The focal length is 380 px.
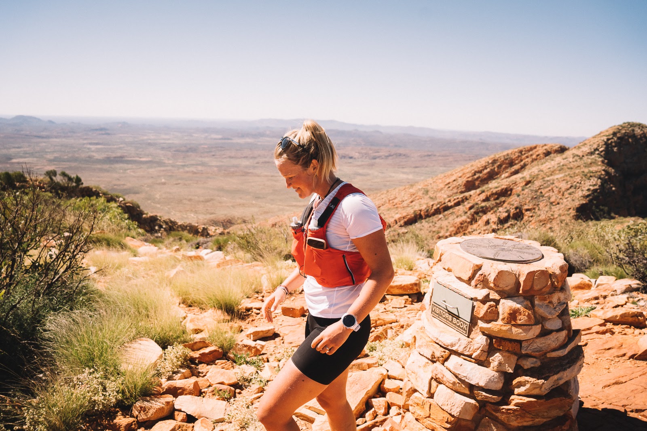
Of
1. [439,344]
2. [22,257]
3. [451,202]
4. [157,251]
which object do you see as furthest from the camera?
[451,202]

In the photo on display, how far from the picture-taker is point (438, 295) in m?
2.89

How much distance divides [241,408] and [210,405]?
29 cm

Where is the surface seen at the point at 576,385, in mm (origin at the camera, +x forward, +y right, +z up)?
(2717, 1821, -1228)

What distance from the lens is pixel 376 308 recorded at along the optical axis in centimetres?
532

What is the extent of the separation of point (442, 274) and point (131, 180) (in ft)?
214

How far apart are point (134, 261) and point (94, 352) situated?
4320 mm

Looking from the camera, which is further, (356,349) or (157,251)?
(157,251)

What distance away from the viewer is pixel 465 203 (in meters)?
17.7

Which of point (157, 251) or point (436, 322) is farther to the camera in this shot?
point (157, 251)

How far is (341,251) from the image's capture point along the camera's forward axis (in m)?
1.92

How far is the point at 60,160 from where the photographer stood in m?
76.2

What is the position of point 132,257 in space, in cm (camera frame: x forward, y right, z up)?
(823, -416, -91)

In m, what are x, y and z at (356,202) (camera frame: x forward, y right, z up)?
(1.82, 0.16, 0.06)

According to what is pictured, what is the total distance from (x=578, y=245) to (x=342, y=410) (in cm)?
791

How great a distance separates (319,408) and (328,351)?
176 centimetres

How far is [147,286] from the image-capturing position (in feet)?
17.1

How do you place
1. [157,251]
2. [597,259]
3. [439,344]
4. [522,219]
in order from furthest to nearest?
[522,219] > [157,251] > [597,259] > [439,344]

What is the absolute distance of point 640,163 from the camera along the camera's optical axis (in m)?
16.8

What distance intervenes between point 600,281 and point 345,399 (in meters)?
5.53

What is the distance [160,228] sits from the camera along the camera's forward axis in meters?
16.5

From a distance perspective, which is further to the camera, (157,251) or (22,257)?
(157,251)

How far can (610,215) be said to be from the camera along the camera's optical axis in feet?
44.7
